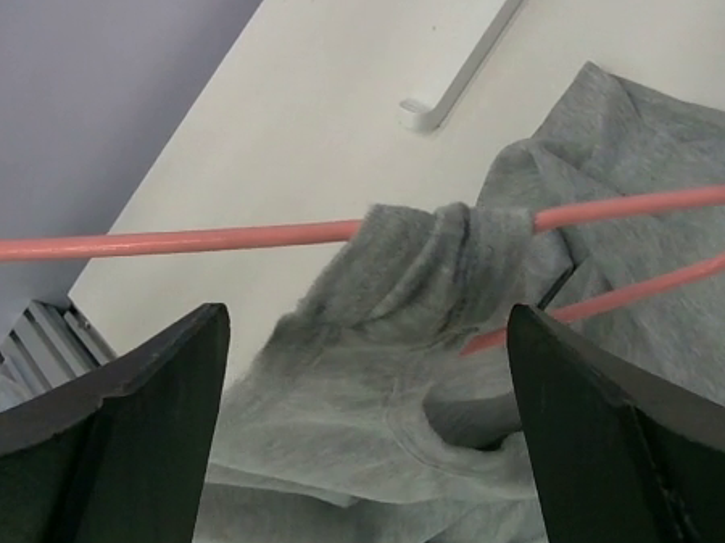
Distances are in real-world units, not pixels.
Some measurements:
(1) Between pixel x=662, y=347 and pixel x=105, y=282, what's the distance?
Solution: around 56.1 centimetres
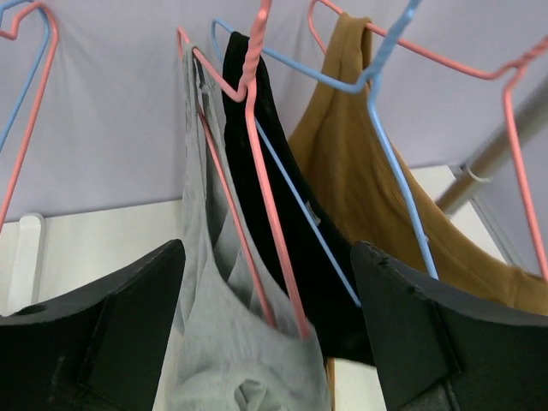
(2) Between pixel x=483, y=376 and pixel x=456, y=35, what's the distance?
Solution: around 48.6 centimetres
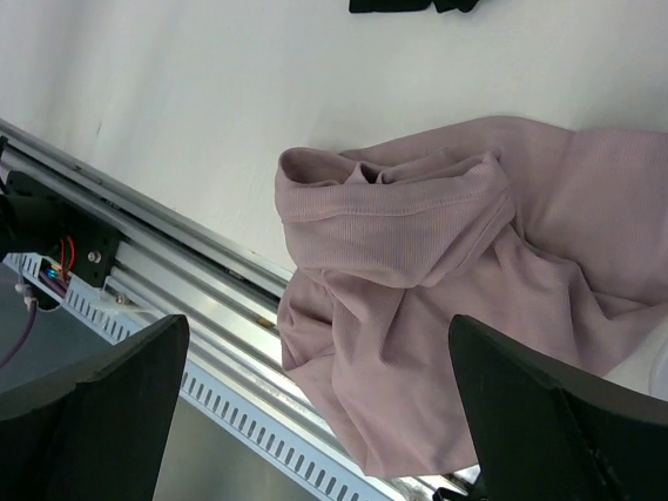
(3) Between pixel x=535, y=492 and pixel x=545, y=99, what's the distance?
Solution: around 29.6 centimetres
